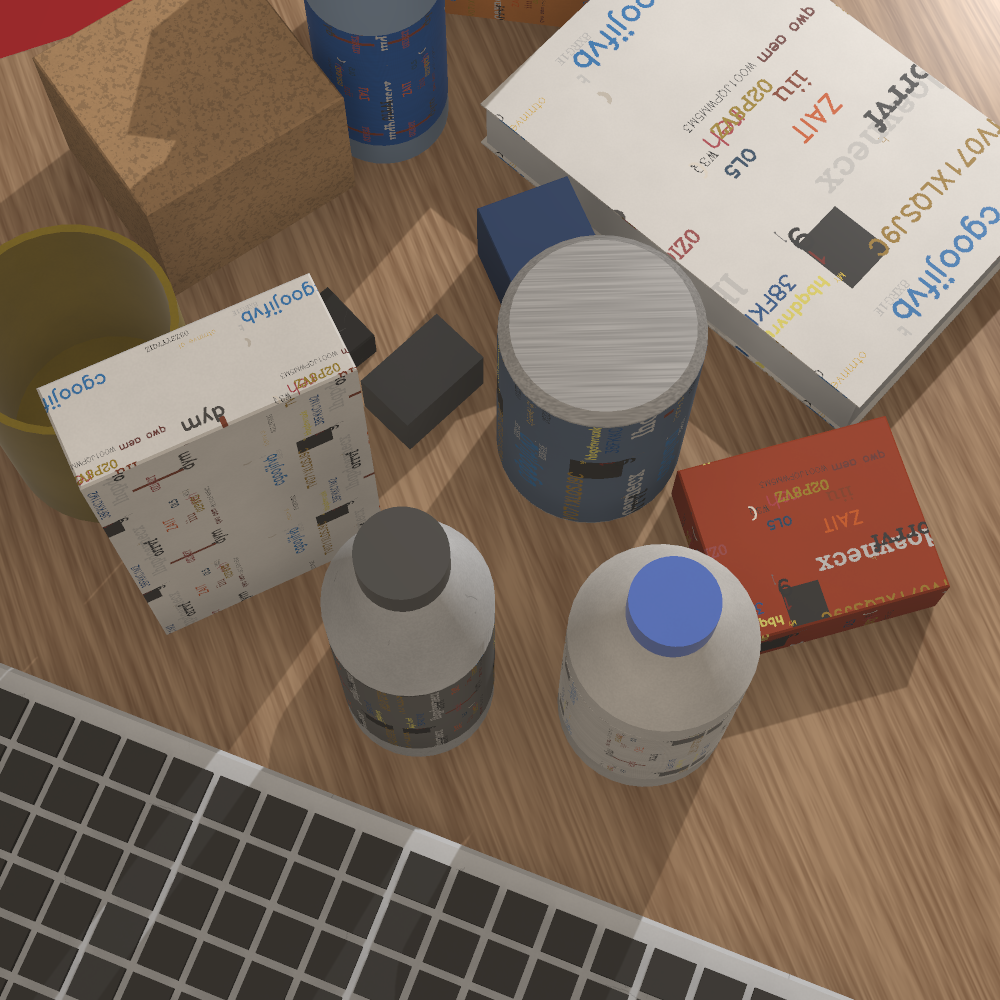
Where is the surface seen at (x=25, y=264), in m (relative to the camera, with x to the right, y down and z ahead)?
(-0.176, -0.087, 0.700)

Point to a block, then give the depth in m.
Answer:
(423,381), 0.743 m

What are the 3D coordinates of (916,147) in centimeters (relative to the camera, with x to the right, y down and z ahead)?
(17.0, -14.4, 77.3)

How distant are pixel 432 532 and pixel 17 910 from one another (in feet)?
0.759

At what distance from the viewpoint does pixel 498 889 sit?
686 millimetres

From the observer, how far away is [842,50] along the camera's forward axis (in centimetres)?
78.9

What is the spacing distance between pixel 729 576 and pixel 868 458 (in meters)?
0.119

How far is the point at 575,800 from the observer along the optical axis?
714mm

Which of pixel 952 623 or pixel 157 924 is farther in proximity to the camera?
pixel 952 623

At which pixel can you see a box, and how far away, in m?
[222,451], 0.602 m

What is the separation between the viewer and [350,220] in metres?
0.796

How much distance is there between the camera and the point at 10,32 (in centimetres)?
174.0

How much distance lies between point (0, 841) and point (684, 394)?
0.974ft

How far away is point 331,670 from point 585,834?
11.6cm

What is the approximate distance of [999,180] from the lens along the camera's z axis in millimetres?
768

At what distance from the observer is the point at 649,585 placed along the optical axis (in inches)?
23.63

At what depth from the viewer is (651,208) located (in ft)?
2.504

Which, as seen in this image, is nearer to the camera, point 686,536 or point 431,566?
point 431,566

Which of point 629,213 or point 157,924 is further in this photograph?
point 629,213
